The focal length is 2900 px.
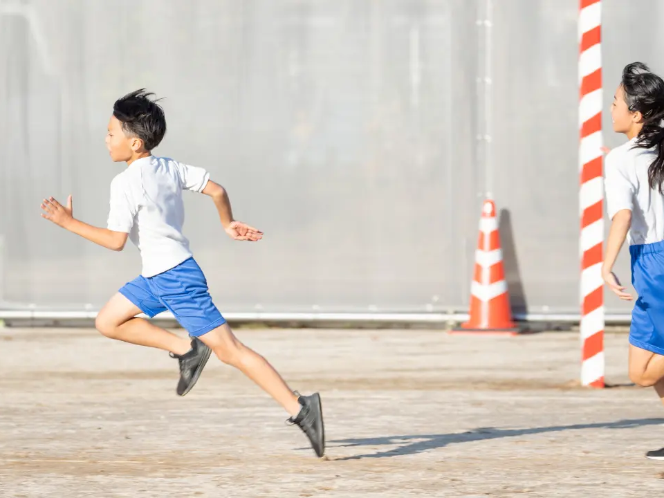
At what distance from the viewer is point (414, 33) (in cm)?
2557

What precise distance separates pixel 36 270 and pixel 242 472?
13453 mm

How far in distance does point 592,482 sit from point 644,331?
0.95 m

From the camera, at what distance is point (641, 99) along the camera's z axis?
1349 centimetres

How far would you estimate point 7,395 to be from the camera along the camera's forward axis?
18490 mm

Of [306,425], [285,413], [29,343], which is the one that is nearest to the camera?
[306,425]

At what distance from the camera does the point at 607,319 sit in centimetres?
2539

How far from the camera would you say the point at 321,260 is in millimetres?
26015

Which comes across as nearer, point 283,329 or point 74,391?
point 74,391

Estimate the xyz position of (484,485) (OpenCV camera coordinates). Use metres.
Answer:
(0.66, 1.03, 12.63)

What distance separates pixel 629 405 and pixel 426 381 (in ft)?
8.14

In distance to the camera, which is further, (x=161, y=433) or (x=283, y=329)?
(x=283, y=329)

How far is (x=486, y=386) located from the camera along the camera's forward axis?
62.8 feet

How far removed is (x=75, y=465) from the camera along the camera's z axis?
13.6m

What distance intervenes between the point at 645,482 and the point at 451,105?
1313 cm

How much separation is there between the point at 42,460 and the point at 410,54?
40.0ft

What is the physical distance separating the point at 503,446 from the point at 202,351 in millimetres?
1631

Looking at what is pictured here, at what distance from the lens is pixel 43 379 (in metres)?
20.1

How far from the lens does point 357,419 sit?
16438 mm

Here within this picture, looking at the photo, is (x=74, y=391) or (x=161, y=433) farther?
(x=74, y=391)

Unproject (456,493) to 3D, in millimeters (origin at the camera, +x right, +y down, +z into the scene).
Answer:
(526, 1035, 12300)

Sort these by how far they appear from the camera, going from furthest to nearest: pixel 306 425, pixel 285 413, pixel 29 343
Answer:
pixel 29 343 → pixel 285 413 → pixel 306 425

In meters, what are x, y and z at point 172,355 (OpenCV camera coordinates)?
(-0.79, 0.53, 14.38)
